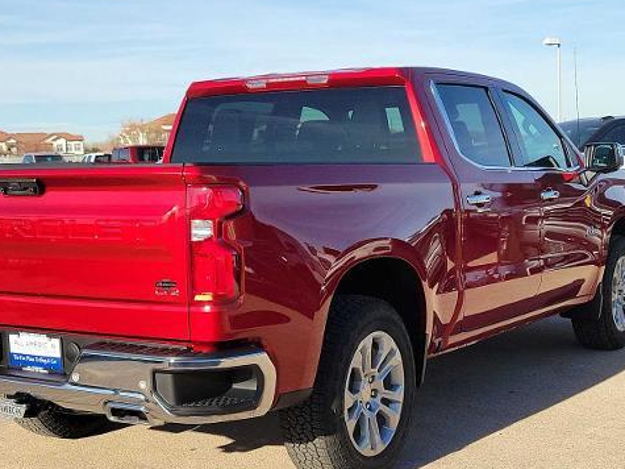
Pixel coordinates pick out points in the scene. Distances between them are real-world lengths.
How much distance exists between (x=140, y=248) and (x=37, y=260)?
0.54 meters

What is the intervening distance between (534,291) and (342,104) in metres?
1.67

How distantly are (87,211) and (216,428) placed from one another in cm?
185

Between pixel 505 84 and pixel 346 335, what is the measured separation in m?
2.56

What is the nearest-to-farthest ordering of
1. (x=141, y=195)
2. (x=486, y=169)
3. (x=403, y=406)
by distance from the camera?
(x=141, y=195) < (x=403, y=406) < (x=486, y=169)

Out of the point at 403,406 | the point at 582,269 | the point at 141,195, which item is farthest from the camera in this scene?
the point at 582,269

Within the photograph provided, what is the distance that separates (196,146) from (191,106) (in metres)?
0.28

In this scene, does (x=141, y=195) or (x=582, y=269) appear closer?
(x=141, y=195)

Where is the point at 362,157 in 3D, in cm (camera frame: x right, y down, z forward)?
(26, -40, 504)

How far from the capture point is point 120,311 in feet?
11.9

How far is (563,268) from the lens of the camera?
242 inches

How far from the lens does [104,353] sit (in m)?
3.58

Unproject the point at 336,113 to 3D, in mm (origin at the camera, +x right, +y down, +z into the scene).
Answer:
(126, -644, 5198)

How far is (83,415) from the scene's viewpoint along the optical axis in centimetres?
498

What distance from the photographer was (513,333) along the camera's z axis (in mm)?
7811

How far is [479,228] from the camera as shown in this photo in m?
5.11

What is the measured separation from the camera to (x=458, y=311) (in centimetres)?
497

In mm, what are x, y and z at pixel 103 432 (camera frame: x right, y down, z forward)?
(-1119, 1059, 5109)

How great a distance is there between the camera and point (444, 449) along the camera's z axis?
15.6 ft

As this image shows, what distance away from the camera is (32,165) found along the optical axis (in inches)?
155

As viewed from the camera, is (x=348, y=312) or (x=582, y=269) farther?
(x=582, y=269)

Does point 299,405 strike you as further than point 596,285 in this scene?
No

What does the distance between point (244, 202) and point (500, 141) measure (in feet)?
8.39
